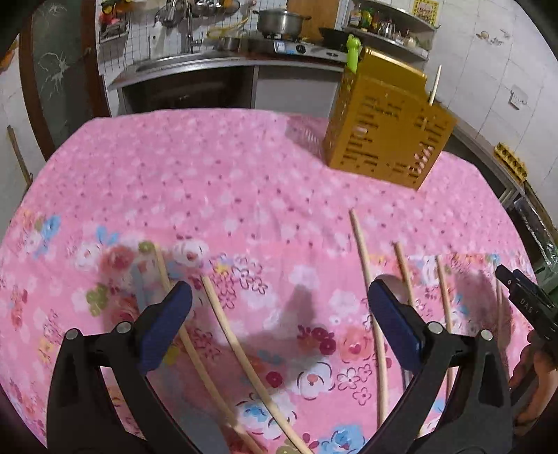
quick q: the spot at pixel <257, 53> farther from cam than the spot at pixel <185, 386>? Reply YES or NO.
YES
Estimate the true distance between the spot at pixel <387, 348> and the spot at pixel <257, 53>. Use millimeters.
1227
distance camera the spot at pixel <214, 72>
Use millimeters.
740
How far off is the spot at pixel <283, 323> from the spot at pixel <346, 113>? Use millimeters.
219
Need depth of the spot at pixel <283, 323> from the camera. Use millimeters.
144
